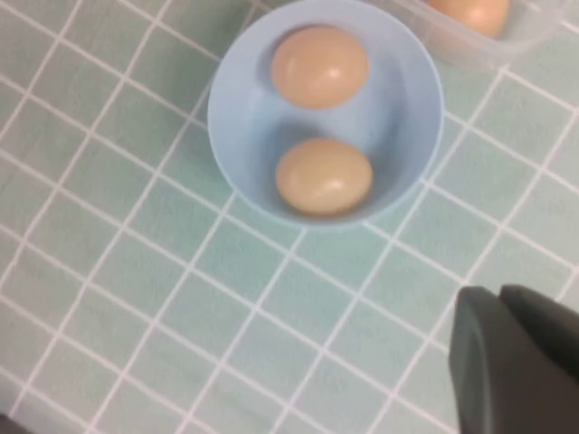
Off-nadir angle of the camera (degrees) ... 4°
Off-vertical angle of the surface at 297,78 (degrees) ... 71°
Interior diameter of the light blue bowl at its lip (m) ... 0.115 m
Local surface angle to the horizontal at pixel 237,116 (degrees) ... 70°
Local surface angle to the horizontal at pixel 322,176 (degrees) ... 6°
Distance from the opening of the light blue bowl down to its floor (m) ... 0.043 m
